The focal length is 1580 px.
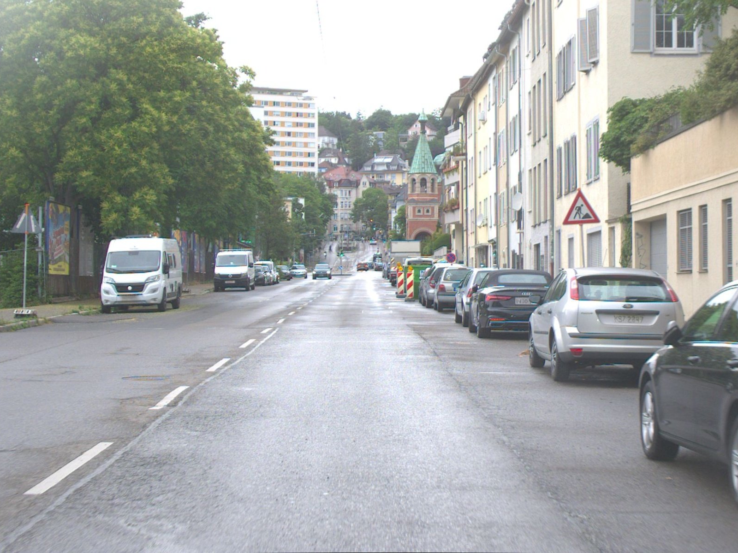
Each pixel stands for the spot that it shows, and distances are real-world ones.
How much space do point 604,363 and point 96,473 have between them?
1070 centimetres

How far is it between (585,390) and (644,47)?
2790cm

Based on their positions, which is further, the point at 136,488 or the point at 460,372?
the point at 460,372

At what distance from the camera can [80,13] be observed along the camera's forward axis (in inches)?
2202

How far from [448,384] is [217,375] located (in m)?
3.26

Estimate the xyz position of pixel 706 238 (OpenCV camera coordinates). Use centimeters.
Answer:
(728, -82, 3408)

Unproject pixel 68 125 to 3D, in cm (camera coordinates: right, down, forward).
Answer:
(-1104, -553, 5815)

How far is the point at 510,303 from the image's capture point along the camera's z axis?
3118 centimetres

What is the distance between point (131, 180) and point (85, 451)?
44.5 meters

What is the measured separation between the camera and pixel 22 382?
64.1ft

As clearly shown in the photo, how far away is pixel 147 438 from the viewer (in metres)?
13.6

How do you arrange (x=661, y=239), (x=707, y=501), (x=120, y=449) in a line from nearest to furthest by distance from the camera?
(x=707, y=501), (x=120, y=449), (x=661, y=239)

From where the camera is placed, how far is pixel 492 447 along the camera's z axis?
1299 cm

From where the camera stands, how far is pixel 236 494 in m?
10.4

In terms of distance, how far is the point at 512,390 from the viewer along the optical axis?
18.8 meters

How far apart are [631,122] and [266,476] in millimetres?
32395

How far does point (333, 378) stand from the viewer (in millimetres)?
19952

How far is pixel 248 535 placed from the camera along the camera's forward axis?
8708 mm

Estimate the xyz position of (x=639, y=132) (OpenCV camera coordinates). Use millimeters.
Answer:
(7132, -3763, 41628)

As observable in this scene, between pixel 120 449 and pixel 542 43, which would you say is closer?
pixel 120 449

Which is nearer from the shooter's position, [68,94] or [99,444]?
[99,444]

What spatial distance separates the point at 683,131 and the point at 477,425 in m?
23.6

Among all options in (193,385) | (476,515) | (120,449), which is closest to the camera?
(476,515)
